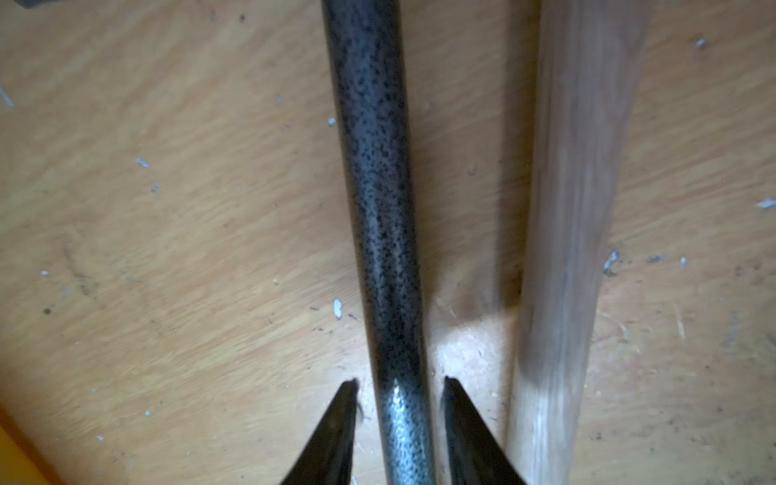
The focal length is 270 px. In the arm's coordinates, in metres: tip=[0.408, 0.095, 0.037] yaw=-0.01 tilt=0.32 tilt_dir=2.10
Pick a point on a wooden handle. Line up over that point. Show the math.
Wooden handle: at (575, 210)
Where the gripper would land: (394, 395)
Gap right in the image ≈ 0.052 m
Gap up in the image ≈ 0.062 m
Image right, in the arm's axes = (cos(yaw), sin(yaw)) = (cos(-0.01), sin(-0.01)) = (1.000, -0.010)
Image up, in the arm's axes = (-sin(yaw), cos(yaw)) = (0.010, 1.000)
Move = gap right * image right + gap up * image up = 0.052 * (1.000, -0.010) + 0.062 * (0.010, 1.000) = (0.053, 0.061) m
Target = tip + move = (0.408, 0.095) + (0.053, 0.061) = (0.461, 0.156) m
Distance to move = sqrt(0.053^2 + 0.061^2) = 0.081 m
Lined up before the move (within 0.02 m)? 0.081 >= 0.02, so no
